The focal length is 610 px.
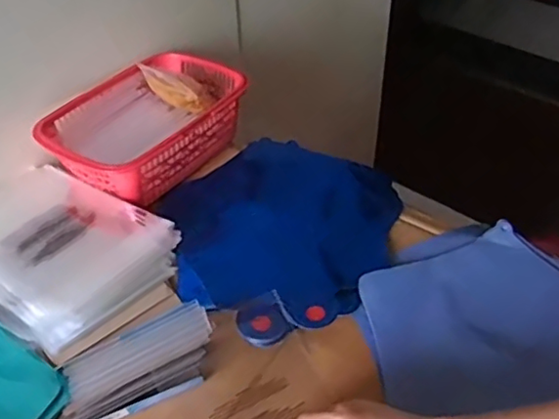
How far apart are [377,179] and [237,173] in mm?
158

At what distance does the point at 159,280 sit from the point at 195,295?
0.04m

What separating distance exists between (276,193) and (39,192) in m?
0.26

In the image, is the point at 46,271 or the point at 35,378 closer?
the point at 35,378

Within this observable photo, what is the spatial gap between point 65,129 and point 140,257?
0.649ft

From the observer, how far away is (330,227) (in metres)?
0.61

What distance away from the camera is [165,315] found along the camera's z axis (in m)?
0.53

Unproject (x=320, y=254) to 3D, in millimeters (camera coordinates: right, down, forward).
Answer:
(39, 43, 580)

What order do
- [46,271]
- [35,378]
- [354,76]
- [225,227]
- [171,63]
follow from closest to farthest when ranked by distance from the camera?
[35,378], [46,271], [225,227], [171,63], [354,76]

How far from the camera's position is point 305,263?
0.57m

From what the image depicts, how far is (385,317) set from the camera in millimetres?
533

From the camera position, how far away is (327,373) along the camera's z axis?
1.651 ft

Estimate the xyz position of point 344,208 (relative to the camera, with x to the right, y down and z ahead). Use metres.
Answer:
(0.067, -0.001, 0.628)

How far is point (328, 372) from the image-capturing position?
504mm

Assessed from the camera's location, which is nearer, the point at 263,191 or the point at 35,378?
the point at 35,378

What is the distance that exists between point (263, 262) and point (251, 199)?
0.10 m

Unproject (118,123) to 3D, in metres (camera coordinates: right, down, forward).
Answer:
(-0.183, -0.098, 0.698)

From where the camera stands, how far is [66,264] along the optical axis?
0.56 metres

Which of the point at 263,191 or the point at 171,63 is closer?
the point at 263,191

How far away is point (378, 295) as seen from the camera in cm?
54.6

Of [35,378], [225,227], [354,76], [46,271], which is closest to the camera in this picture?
[35,378]

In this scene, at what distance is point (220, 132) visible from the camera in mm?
682

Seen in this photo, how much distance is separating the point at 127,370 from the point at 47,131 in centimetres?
28.5
